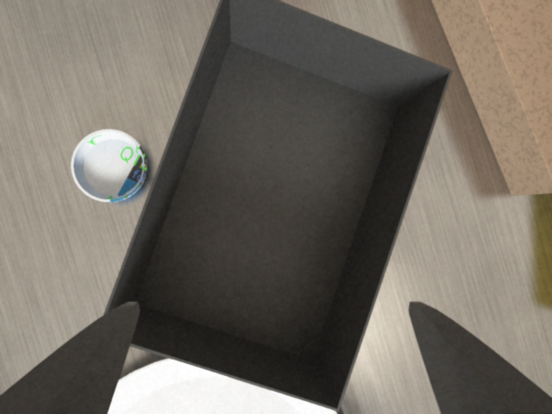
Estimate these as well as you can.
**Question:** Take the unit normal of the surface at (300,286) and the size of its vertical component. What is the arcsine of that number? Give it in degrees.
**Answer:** 90 deg.

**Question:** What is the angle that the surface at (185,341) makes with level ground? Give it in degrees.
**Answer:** 90 deg.

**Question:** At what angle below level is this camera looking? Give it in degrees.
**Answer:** 84 deg.

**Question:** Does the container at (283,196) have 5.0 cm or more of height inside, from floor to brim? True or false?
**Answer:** True.

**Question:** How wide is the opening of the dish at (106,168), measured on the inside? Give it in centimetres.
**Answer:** 5.3 cm.

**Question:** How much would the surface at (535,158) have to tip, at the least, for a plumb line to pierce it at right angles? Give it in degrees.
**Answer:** 90 deg.

